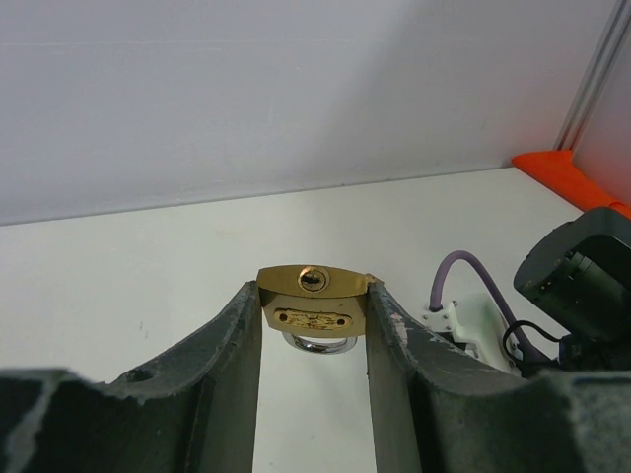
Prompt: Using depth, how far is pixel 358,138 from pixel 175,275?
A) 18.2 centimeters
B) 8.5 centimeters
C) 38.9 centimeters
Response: C) 38.9 centimeters

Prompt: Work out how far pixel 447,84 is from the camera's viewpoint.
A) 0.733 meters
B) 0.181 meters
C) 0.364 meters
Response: A) 0.733 meters

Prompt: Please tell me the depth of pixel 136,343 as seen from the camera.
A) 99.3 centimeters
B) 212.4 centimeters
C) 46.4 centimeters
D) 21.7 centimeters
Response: C) 46.4 centimeters

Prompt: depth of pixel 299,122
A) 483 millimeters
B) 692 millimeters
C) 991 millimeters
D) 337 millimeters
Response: B) 692 millimeters

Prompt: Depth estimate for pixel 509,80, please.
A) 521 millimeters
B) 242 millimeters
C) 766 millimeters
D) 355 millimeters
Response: C) 766 millimeters

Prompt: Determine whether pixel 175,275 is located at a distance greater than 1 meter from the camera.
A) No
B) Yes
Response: A) No

